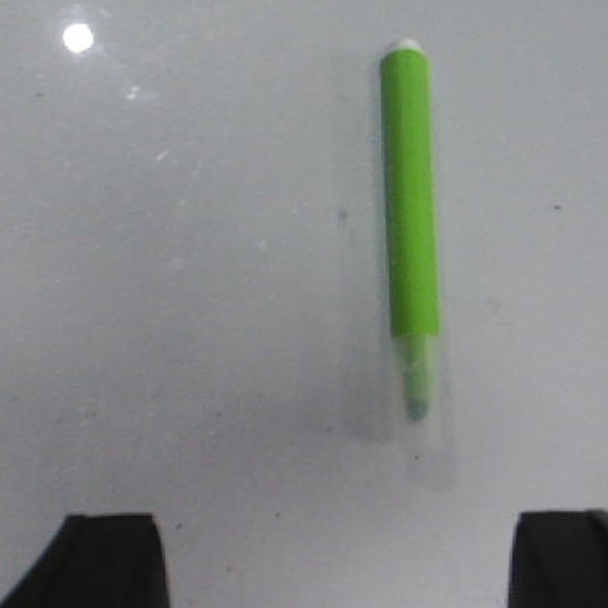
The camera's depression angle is 78 deg.
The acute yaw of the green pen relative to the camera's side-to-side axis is 89 deg.
